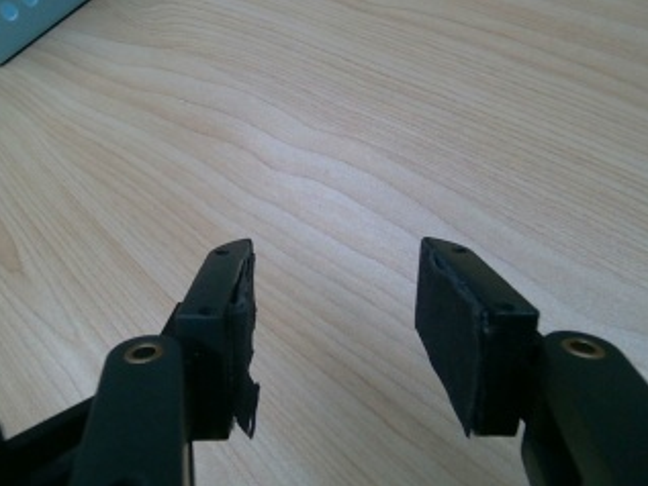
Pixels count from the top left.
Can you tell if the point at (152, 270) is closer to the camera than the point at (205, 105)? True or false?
True

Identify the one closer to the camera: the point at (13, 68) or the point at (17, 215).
point at (17, 215)

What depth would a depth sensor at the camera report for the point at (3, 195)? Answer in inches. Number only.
8.3

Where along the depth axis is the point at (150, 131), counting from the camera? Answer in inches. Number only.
8.6

